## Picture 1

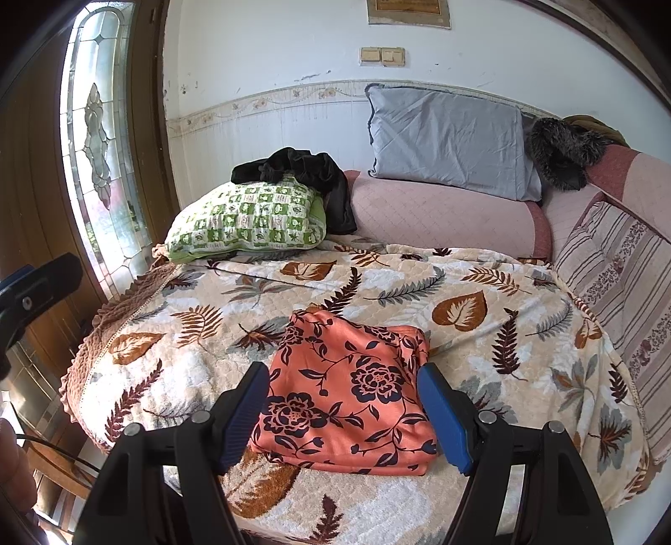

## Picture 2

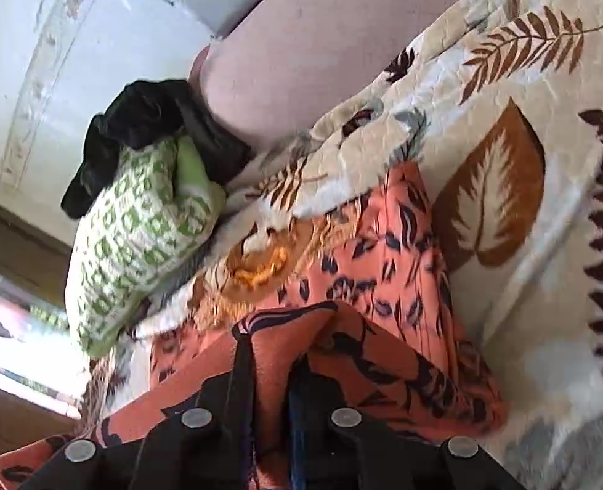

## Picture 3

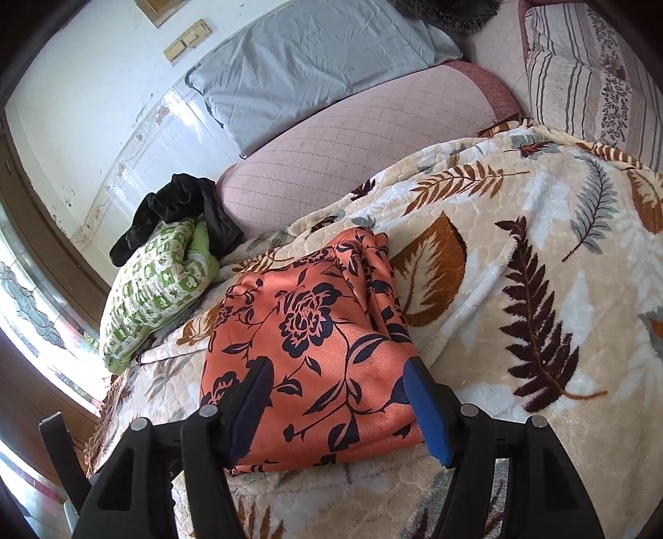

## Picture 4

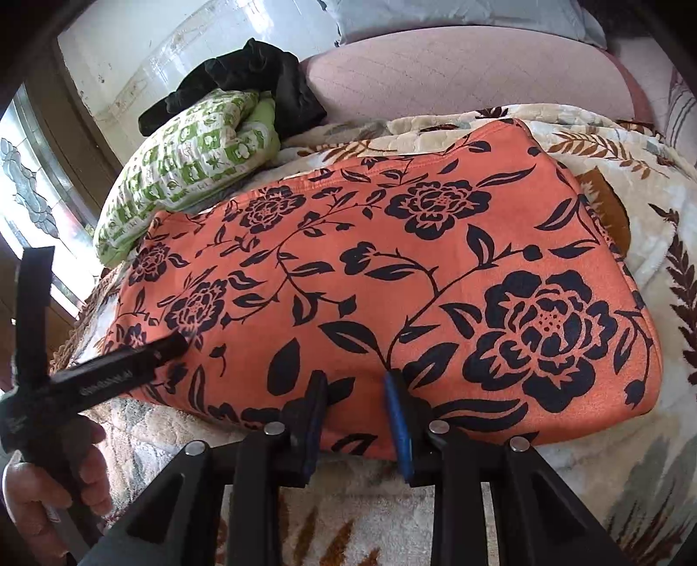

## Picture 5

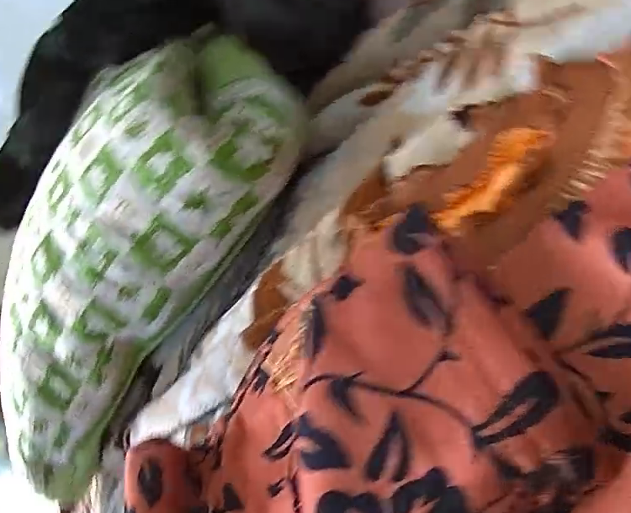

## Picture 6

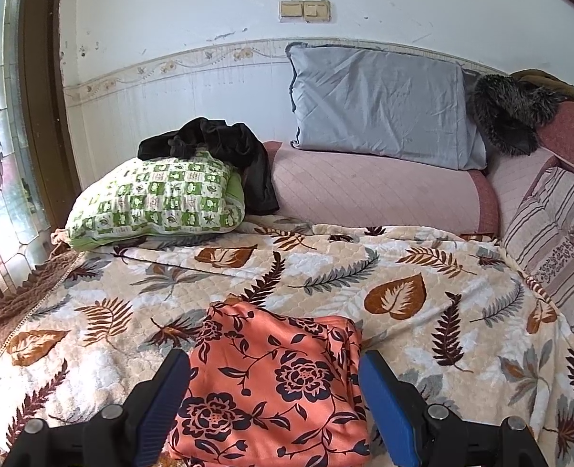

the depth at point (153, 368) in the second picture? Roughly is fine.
50 centimetres
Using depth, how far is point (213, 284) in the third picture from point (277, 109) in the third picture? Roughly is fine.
46 centimetres
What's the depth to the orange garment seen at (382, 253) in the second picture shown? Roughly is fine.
35 centimetres
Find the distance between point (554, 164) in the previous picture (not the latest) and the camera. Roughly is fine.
19 centimetres
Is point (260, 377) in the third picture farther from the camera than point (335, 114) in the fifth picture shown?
no
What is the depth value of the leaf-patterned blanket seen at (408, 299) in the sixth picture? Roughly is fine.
57 centimetres
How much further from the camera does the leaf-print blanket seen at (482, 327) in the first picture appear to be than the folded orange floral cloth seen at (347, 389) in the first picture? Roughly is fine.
17 centimetres
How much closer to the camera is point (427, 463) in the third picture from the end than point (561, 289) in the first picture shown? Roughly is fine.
52 centimetres
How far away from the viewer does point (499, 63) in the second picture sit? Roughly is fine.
34 centimetres
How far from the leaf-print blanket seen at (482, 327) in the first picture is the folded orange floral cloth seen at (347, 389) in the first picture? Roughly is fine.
35 centimetres
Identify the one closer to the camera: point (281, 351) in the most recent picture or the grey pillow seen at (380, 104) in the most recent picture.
point (281, 351) in the most recent picture
